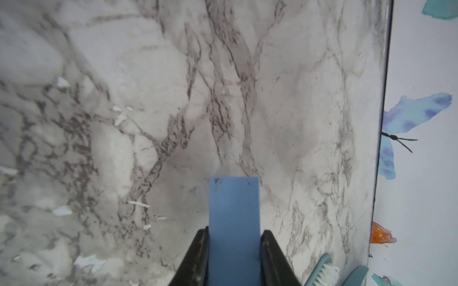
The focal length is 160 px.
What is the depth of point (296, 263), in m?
0.191
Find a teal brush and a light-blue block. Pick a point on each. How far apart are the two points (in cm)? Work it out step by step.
Teal brush: at (325, 273), depth: about 20.6 cm
Light-blue block: at (236, 265), depth: about 7.5 cm
Difference across the image: about 15.6 cm
Depth difference = 20.6 - 7.5 = 13.1 cm
Total distance = sqrt(difference across the image^2 + depth difference^2) = sqrt(15.6^2 + 13.1^2) = 20.4 cm
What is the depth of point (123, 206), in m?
0.087
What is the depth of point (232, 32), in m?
0.098
